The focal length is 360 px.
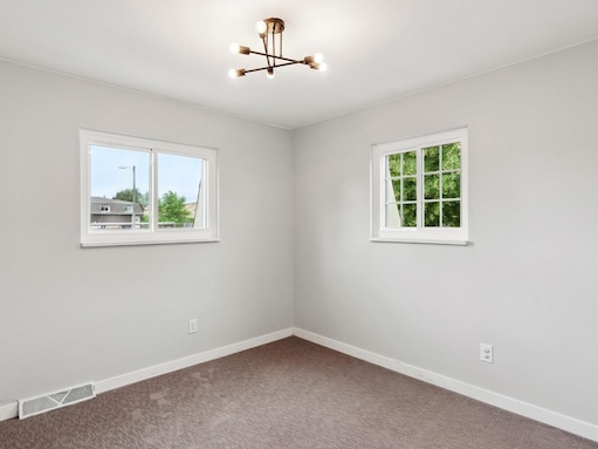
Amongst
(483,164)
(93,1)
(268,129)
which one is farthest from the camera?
(268,129)

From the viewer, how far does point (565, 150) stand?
2.37 meters

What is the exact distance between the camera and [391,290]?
3332mm

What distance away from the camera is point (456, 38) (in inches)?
87.0

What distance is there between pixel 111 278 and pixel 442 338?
2715 millimetres

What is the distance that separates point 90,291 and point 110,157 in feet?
3.57

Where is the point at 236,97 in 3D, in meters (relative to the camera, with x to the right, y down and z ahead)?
(-0.55, -1.13, 3.20)

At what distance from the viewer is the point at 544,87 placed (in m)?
2.44

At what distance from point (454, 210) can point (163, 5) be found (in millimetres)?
2498

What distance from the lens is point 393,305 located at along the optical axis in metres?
3.31

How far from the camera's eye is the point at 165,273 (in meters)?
3.22

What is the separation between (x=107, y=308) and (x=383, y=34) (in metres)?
2.81

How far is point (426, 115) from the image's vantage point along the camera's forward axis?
10.0 feet

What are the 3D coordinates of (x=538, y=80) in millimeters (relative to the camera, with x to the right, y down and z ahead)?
(1616, -972, 2462)

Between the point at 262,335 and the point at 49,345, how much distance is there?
78.5 inches

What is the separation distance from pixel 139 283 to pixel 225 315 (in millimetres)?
942

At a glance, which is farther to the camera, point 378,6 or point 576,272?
point 576,272

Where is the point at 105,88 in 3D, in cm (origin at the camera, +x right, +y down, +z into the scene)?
(-154, -108, 285)

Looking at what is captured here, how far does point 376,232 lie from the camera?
3.49 meters

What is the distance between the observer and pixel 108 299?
2.89 m

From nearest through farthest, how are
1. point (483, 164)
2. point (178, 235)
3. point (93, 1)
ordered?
point (93, 1)
point (483, 164)
point (178, 235)

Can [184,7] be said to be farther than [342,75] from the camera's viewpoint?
No
